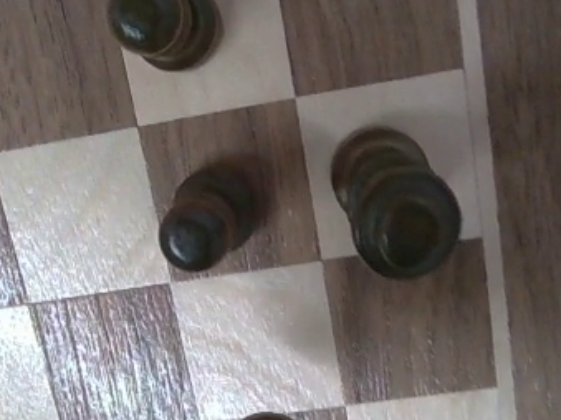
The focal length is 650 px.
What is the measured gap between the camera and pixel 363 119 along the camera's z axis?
0.118m

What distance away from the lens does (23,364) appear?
13.2cm

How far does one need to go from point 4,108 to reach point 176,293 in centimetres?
4.8

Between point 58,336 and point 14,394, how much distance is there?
1.7cm

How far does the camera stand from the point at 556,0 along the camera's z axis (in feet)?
0.365

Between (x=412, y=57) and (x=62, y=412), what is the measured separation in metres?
0.100

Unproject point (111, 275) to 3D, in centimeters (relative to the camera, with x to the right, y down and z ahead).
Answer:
(-3.3, 1.3, 12.7)

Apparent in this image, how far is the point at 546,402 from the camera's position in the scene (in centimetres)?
12.6

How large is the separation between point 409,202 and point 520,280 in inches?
2.31

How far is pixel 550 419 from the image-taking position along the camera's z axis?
12.6cm

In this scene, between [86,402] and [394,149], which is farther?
[86,402]

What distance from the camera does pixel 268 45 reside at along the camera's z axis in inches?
4.57

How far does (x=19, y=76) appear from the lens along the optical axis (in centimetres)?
12.0

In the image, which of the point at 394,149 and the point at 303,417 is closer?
the point at 394,149

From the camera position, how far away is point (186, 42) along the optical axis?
103mm

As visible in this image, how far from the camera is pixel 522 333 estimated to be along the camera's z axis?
0.404 feet

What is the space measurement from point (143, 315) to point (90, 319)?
0.011 m

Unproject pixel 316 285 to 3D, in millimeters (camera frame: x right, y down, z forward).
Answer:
(7, 15, 124)

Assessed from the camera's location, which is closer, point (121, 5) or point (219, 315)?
point (121, 5)

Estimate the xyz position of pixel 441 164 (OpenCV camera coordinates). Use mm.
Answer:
(29, -8, 118)

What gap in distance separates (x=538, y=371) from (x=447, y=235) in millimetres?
66
